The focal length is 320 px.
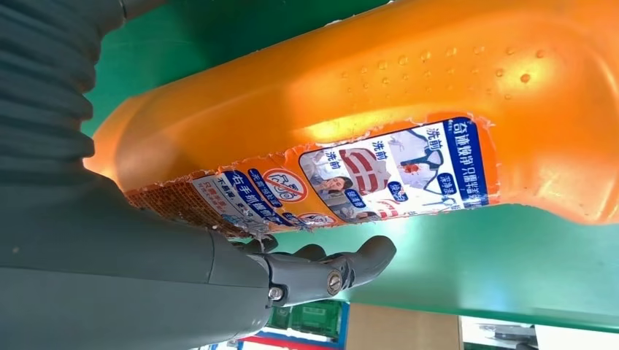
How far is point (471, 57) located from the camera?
0.075 meters

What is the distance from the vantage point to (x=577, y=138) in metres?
0.073

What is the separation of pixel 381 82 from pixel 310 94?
20mm

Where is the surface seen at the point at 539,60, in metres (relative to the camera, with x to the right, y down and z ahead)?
(0.052, -0.027, 0.070)

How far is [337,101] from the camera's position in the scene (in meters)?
0.089

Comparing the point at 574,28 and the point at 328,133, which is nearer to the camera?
the point at 574,28

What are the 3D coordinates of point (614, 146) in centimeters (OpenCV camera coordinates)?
(6.9, -0.7, 7.0)

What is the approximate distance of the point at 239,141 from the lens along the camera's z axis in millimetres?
105

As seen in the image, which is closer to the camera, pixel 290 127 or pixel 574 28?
pixel 574 28

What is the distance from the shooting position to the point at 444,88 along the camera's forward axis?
0.259ft

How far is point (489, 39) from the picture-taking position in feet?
0.237

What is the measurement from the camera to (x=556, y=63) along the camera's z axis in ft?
0.225

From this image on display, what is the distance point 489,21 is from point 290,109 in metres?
0.055

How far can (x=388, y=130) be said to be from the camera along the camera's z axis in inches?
3.42

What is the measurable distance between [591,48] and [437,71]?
0.030m

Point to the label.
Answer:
(351, 186)

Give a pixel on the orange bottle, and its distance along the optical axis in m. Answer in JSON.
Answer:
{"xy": [409, 102], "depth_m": 0.082}
